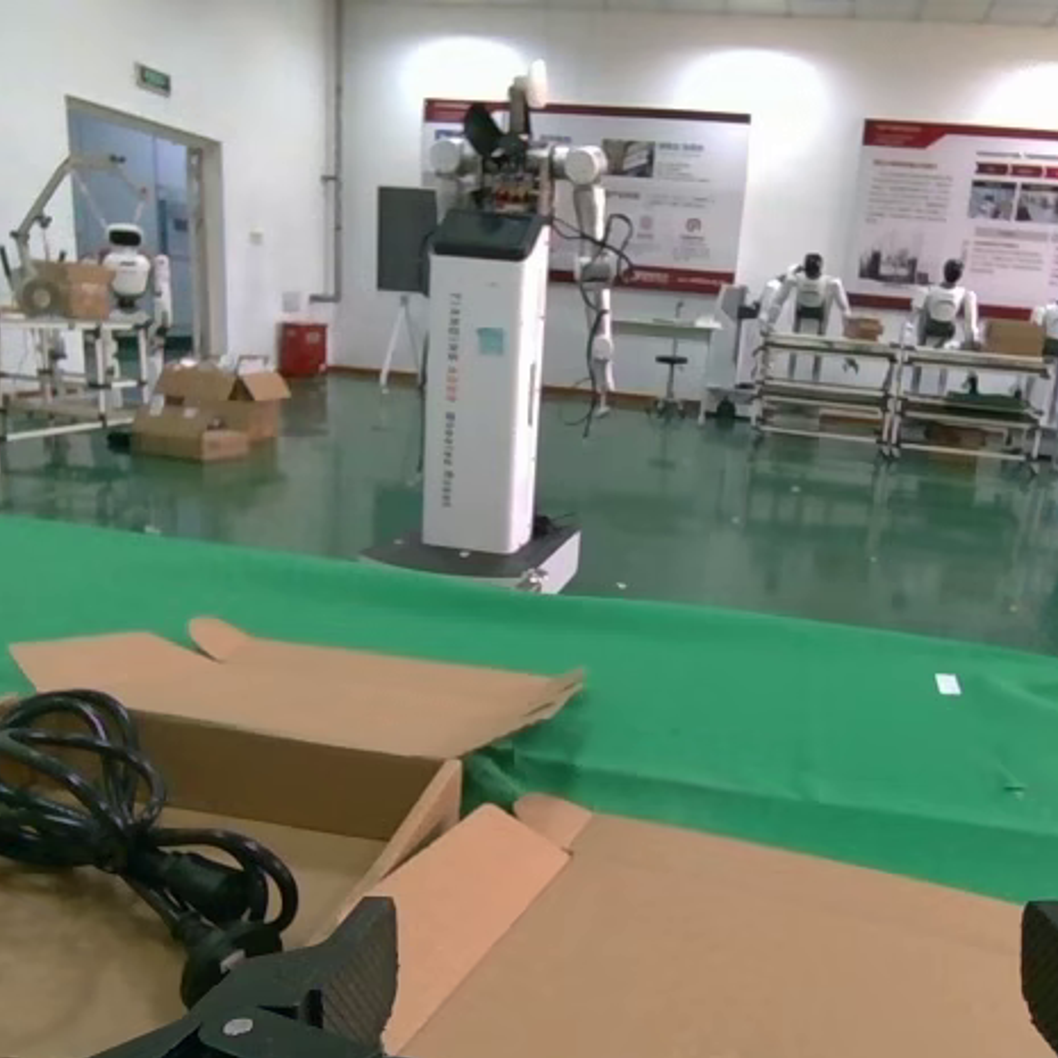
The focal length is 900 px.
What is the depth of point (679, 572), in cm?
353.4
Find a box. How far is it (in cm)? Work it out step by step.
Pixel: (1009, 335)
Edge pixels: (985, 335), (1044, 341)
Size in pixels = √((1044 - 985)² + (341 - 335)²) = 59 px
Physical size ≈ 39.2 cm
Distance from the camera = focal length · physical size / size in pixels = 900 · 39.2 / 59 = 598.0 cm
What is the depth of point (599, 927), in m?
0.383
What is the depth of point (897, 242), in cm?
649.2
